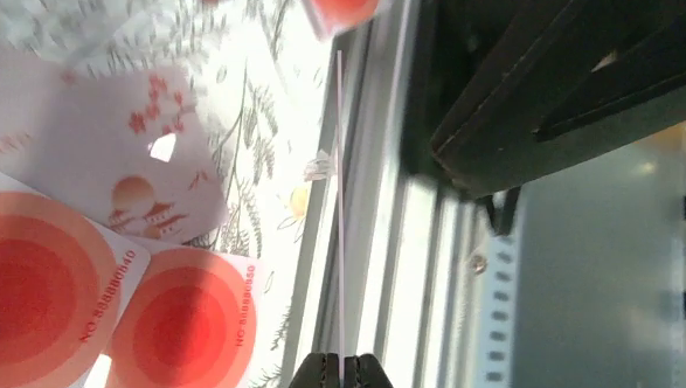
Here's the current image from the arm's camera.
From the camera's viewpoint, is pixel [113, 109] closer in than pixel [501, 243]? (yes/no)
yes

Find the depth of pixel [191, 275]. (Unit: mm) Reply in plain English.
The depth is 157 mm.

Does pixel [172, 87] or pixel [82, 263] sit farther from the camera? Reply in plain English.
Farther: pixel [172, 87]

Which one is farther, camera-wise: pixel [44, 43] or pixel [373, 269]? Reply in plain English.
pixel [373, 269]

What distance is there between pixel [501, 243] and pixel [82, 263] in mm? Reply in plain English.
About 225 mm, straight-line.

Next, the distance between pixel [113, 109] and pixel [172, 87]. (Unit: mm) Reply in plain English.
Estimated: 20 mm.

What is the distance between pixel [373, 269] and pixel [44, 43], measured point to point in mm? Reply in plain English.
Roughly 143 mm in a straight line.

